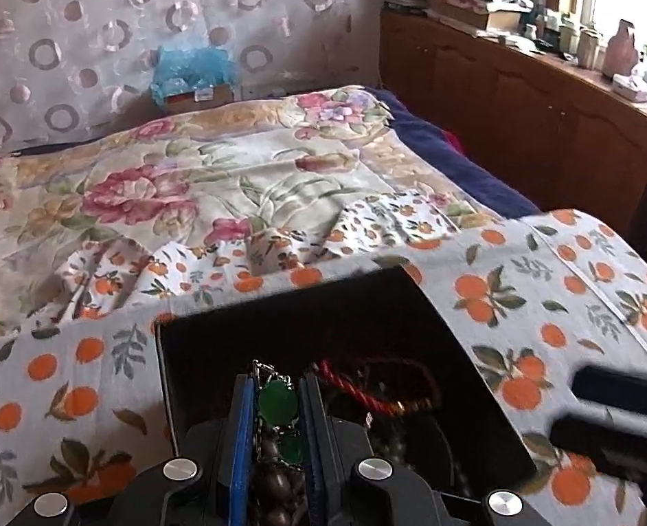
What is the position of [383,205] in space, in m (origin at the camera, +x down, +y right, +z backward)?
(-0.118, 0.124, -0.854)

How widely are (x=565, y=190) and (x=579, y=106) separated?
0.30m

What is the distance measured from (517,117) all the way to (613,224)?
52.4cm

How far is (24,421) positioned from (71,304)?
0.43 m

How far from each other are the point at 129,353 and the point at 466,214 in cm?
77.1

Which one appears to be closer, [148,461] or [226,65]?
[148,461]

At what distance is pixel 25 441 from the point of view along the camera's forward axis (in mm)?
179

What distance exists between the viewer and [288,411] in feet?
0.39

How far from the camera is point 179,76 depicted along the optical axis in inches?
65.52

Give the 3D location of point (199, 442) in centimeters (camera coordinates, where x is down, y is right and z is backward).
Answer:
(4.2, -2.8, -8.9)

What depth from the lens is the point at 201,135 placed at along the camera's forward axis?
1.13 metres

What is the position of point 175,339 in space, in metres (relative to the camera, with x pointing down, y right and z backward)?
(0.035, -0.068, -0.185)

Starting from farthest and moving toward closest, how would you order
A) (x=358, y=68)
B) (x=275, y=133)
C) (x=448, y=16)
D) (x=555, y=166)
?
(x=358, y=68) > (x=448, y=16) > (x=555, y=166) > (x=275, y=133)

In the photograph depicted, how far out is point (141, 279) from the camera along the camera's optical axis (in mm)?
589

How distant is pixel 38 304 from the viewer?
2.015ft

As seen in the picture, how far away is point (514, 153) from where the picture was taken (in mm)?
1458

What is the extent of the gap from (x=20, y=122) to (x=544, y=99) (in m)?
2.13

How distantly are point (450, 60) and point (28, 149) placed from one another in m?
1.64

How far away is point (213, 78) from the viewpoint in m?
1.69

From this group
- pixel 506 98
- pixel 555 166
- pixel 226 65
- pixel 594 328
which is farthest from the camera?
pixel 226 65

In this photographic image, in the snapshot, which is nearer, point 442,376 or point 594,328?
point 442,376

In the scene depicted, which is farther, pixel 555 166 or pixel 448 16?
pixel 448 16

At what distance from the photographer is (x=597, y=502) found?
17.0 cm
